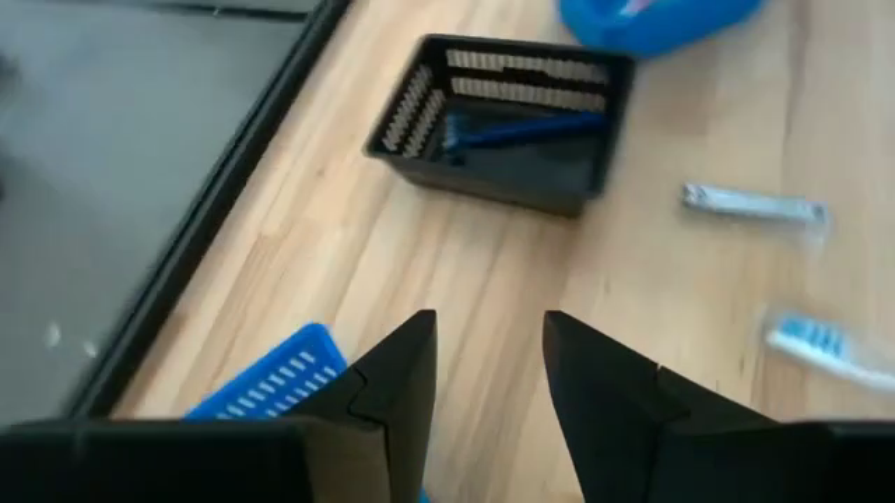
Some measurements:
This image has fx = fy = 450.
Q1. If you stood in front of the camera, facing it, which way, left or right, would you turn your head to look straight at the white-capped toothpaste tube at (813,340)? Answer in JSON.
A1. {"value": "left"}

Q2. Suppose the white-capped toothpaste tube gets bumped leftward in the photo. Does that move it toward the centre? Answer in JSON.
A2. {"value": "yes"}

